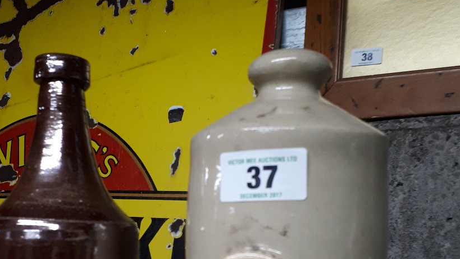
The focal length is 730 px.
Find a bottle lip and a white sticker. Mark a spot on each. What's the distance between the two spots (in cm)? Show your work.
Bottle lip: pixel (290, 68), depth ≈ 45.4 cm
White sticker: pixel (264, 175), depth ≈ 42.6 cm
Difference across the image ≈ 7.1 cm
Depth difference = 45.4 - 42.6 = 2.8 cm
Total distance = sqrt(difference across the image^2 + depth difference^2) = sqrt(7.1^2 + 2.8^2) = 7.6 cm
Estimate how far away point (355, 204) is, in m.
0.425
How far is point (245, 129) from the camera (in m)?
0.432
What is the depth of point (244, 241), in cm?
43.3
